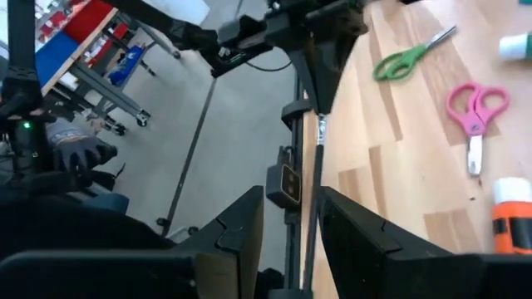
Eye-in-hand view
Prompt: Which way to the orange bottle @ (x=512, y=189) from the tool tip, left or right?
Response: right

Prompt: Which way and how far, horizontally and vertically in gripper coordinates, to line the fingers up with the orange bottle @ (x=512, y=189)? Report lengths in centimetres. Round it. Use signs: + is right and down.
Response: (20, 5)

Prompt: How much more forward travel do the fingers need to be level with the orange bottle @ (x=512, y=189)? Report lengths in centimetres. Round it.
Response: 10

